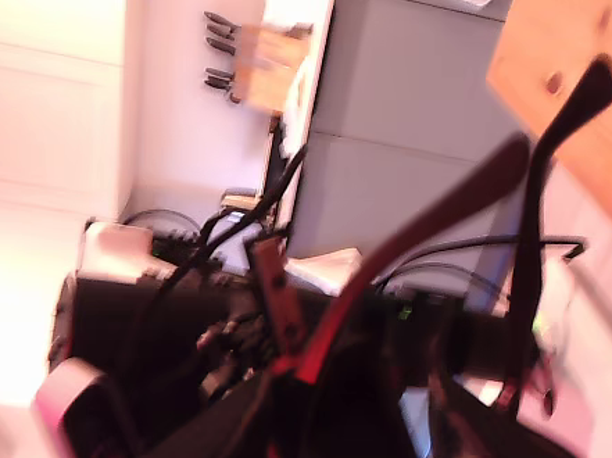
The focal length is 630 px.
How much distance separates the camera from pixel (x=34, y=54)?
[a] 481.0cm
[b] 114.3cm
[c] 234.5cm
c
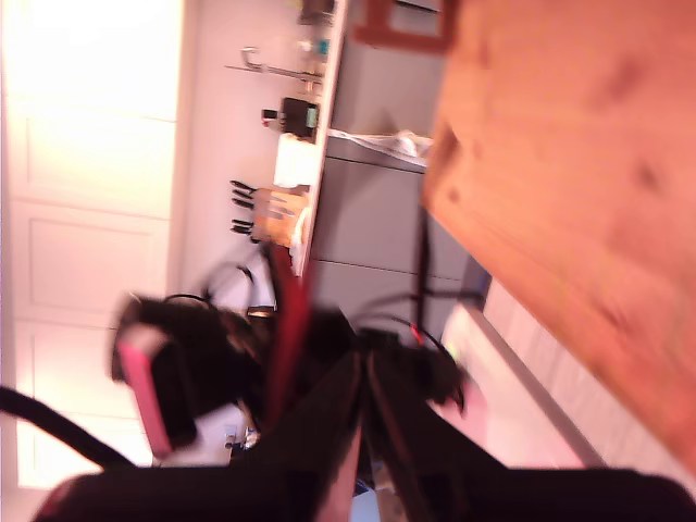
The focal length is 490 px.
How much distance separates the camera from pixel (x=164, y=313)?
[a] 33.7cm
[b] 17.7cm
a
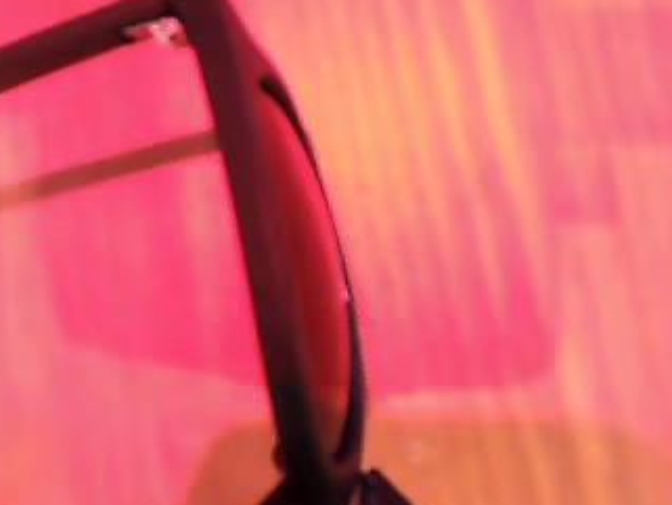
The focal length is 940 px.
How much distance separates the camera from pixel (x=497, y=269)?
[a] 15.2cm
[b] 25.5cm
a
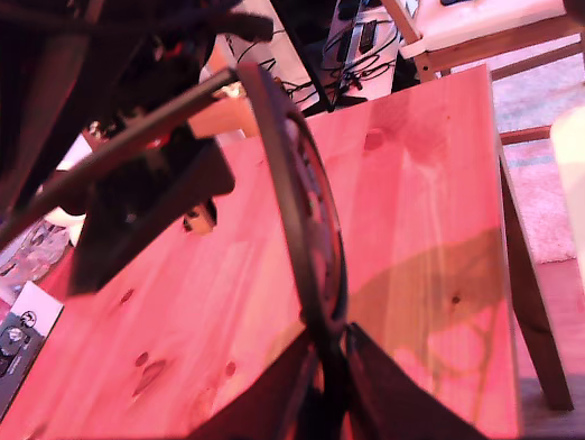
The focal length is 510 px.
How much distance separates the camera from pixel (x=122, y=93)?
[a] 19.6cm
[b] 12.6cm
a
